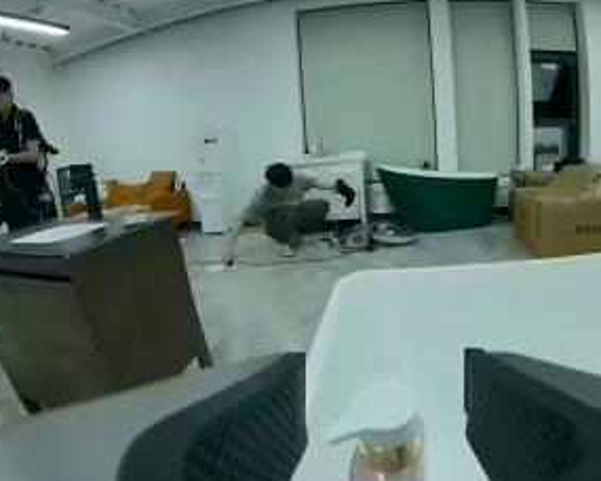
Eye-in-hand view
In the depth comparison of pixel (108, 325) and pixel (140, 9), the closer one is pixel (108, 325).
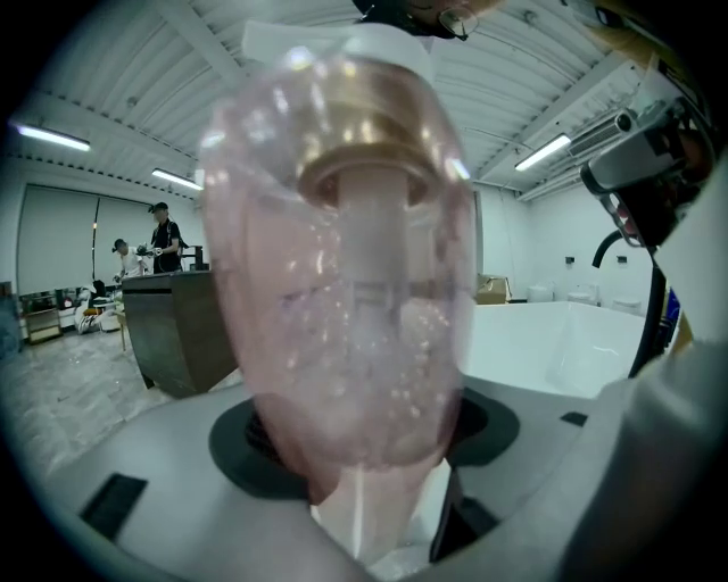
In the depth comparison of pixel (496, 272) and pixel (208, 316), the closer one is pixel (208, 316).
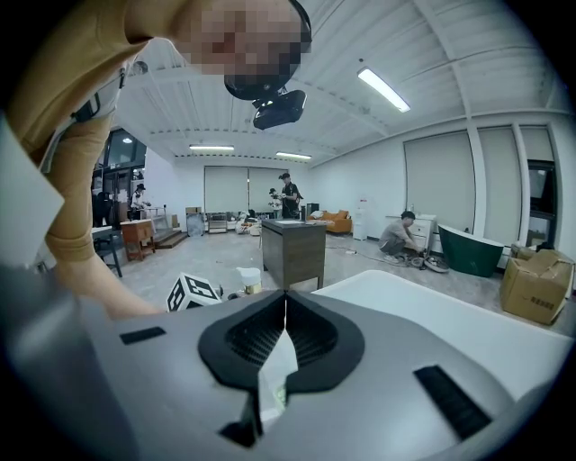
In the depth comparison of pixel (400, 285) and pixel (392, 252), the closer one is pixel (400, 285).
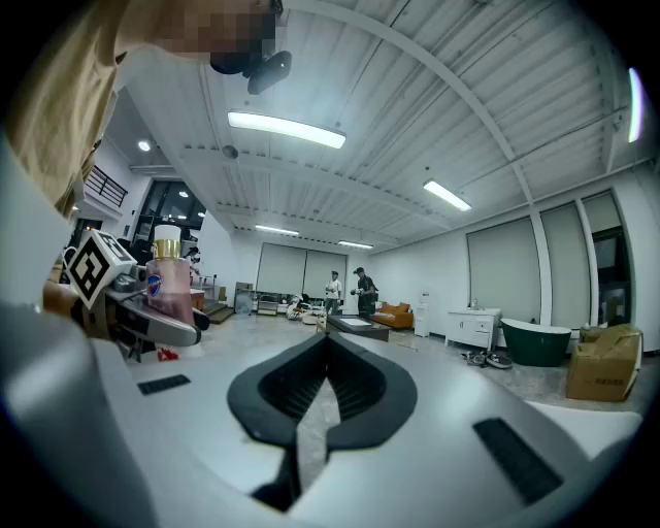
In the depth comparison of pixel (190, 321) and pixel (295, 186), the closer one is pixel (190, 321).
